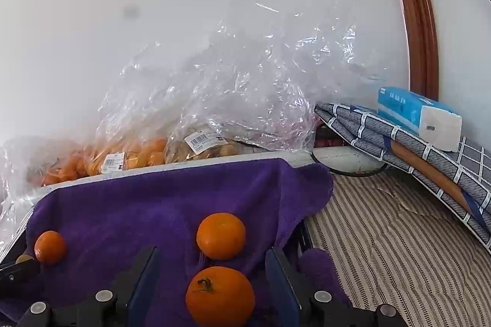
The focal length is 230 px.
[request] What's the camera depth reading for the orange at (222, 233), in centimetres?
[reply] 17.8
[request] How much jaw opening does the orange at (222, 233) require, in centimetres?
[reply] 3.9
